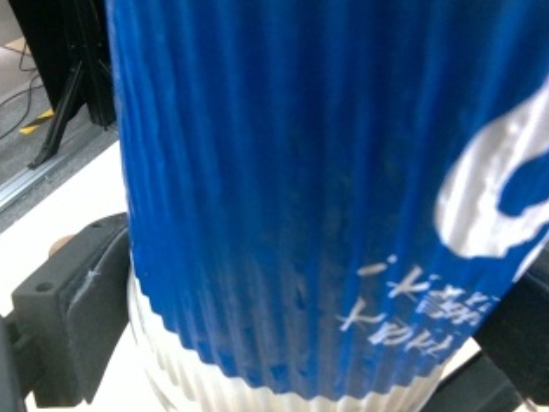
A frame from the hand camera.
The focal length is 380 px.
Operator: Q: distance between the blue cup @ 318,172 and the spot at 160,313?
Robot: around 4.1 centimetres
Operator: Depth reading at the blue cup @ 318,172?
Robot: around 4.6 centimetres
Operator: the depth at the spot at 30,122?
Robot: around 156.7 centimetres
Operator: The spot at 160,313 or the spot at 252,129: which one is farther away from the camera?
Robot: the spot at 160,313
